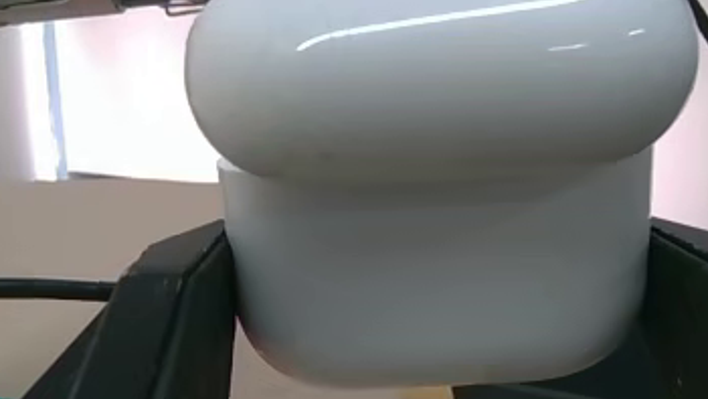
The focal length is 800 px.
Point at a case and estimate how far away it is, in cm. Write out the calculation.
Pixel: (435, 173)
Edges: (223, 188), (649, 162)
Size in the image = sqrt((649 - 223)^2 + (188 - 162)^2) = 427 px
Actual size: about 4.7 cm
Distance = focal length * actual size / size in the image = 800 * 4.7 / 427 = 8.8 cm
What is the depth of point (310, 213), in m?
0.086
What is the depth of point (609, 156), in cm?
8.1
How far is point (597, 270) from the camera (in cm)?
8.9
